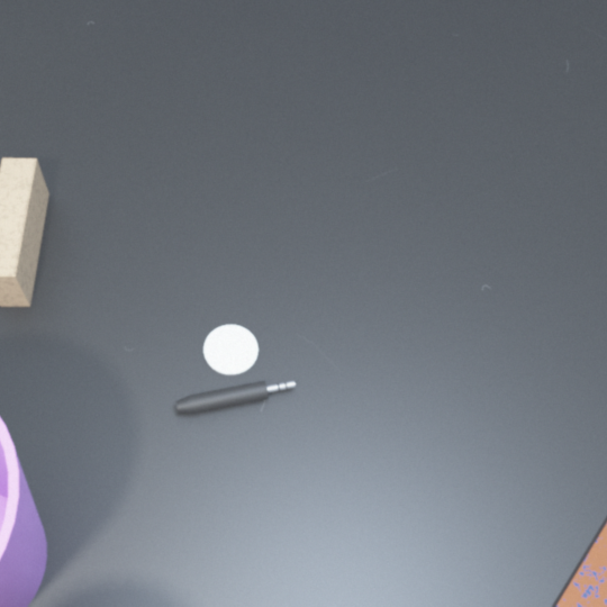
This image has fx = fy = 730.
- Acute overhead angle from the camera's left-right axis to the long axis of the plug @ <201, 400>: 15°
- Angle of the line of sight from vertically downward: 29°
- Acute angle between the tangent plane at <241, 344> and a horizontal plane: 0°
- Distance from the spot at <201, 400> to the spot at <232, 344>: 3.5 centimeters
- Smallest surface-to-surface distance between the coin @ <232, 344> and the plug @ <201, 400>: 0.8 centimeters
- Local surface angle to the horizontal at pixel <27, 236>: 89°
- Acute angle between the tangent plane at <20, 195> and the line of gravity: 90°
